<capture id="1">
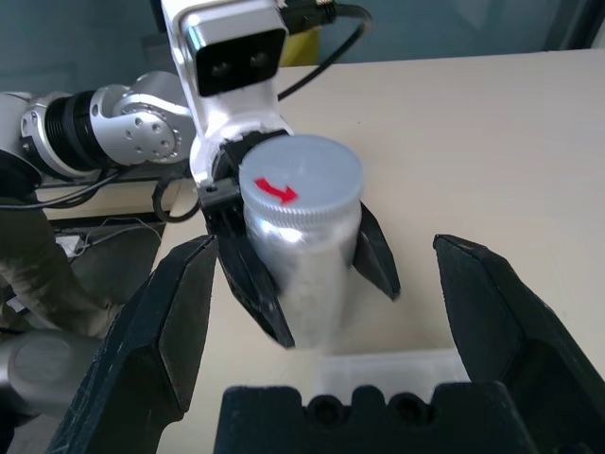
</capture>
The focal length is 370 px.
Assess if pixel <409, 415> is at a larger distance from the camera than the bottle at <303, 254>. no
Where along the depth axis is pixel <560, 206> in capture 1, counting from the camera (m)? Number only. 0.381
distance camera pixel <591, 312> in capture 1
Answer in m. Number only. 0.290
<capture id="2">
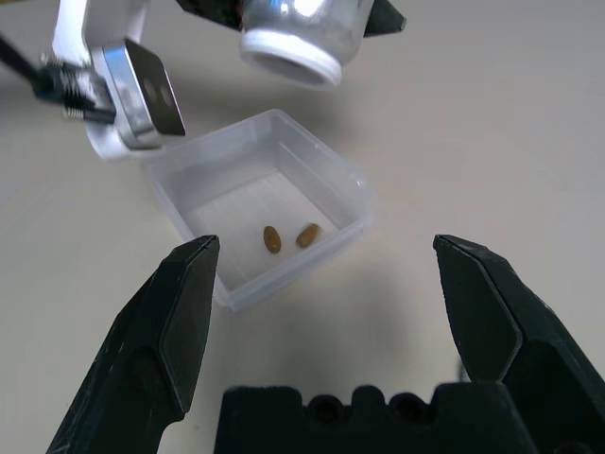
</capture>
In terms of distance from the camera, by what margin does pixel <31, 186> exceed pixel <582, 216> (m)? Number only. 0.064
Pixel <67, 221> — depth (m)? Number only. 0.266
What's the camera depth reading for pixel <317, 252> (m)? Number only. 0.222
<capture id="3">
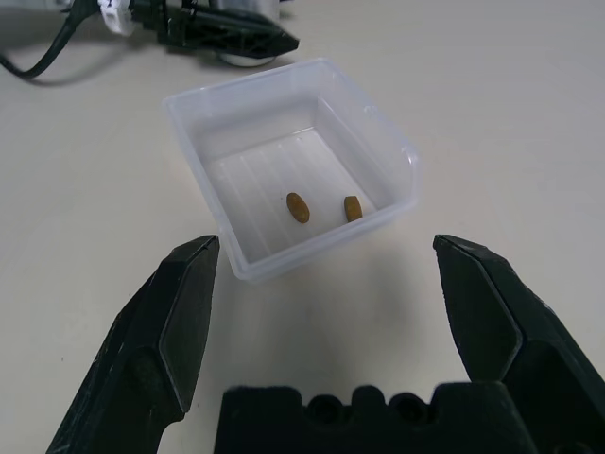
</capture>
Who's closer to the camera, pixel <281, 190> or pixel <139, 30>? pixel <281, 190>
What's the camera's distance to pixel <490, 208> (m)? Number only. 0.221
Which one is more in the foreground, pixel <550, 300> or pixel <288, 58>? pixel <550, 300>
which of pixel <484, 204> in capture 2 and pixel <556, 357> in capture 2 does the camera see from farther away pixel <484, 204> in capture 2
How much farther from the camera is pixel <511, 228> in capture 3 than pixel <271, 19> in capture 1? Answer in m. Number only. 0.050
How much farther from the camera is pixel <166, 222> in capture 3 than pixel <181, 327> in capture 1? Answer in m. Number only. 0.123
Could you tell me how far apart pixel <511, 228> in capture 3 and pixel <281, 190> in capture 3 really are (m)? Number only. 0.136
